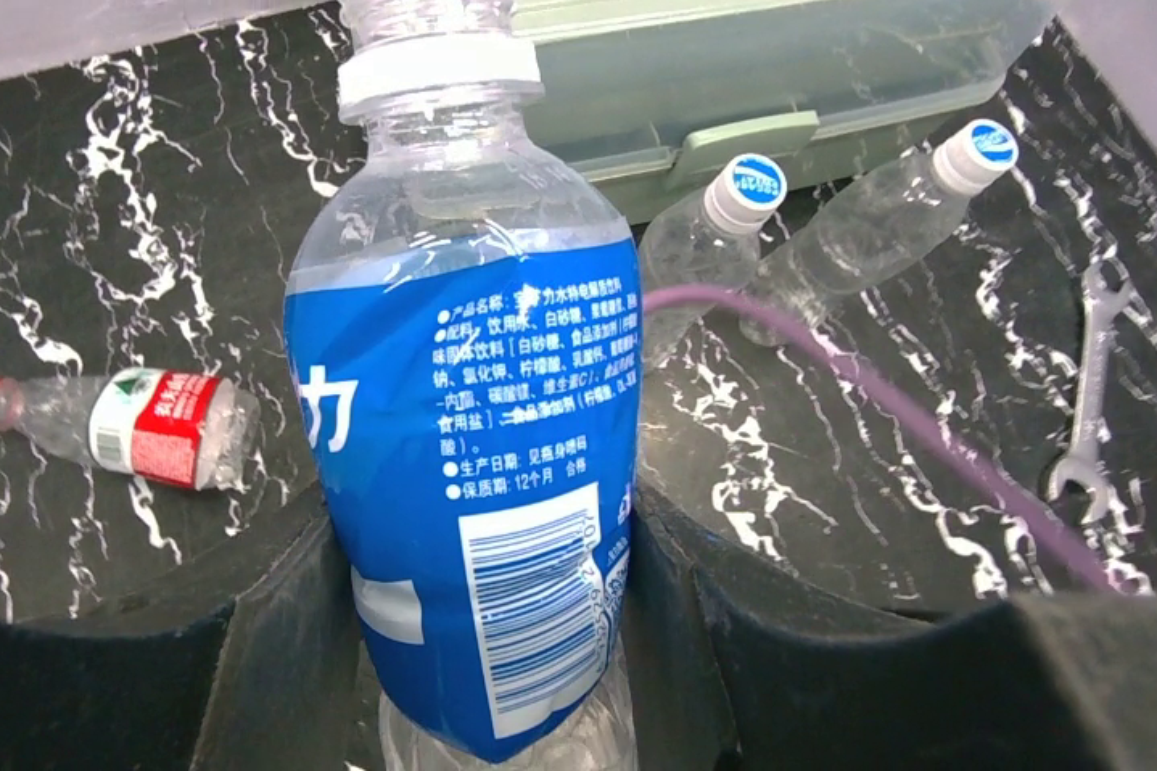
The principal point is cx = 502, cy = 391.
Give the position of the blue label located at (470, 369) in the camera frame (x right, y down, z forward), in centimetres. Answer: [-0.4, -0.3, 9.0]
Express the location of the plain bottle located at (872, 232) relative to the camera as a 3D vector in centimetres, with the axes being x right, y down, z forward. Answer: [21.2, -9.1, 39.4]
